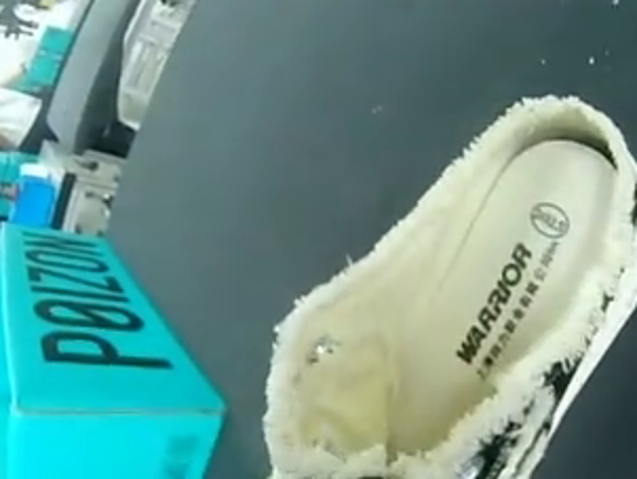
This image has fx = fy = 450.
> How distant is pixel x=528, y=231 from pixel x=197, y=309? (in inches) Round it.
Close to 11 in.
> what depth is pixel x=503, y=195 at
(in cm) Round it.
Estimated at 15 cm.
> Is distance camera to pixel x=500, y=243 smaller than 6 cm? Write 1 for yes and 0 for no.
0
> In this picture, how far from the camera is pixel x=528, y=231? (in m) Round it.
About 0.14 m from the camera.
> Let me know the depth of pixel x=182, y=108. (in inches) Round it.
19 in, roughly.
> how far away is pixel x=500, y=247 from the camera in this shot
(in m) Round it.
That's 0.15 m.
